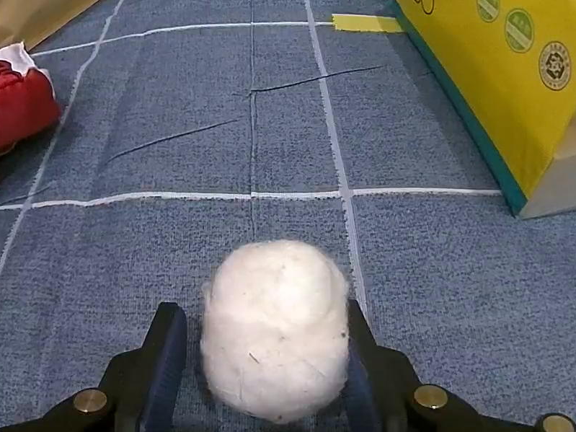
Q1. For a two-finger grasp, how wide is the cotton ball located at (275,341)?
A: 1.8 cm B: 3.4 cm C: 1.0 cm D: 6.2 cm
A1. B

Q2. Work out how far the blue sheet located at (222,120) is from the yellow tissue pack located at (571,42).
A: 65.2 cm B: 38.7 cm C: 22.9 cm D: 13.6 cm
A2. D

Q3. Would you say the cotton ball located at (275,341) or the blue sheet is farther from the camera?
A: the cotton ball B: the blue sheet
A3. B

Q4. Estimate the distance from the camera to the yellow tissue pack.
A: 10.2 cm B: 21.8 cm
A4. A

